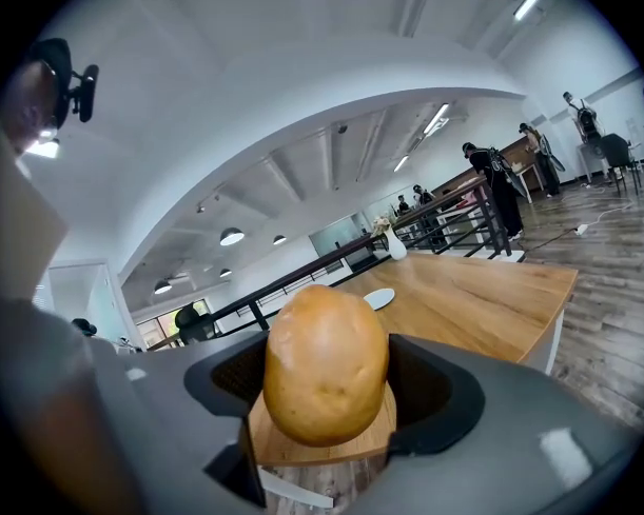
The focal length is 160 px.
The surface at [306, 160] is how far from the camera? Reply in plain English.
Roughly 4237 mm from the viewpoint.
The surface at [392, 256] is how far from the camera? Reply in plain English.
Roughly 962 mm from the viewpoint.
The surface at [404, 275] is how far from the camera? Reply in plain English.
Roughly 675 mm from the viewpoint.
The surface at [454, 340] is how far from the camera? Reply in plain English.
Roughly 229 mm from the viewpoint.
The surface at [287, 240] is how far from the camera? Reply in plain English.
Roughly 6967 mm from the viewpoint.
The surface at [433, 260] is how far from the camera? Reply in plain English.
Roughly 640 mm from the viewpoint.
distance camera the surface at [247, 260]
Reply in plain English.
It's roughly 6984 mm from the lens.
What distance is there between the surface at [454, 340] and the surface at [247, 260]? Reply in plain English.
I get 7704 mm.
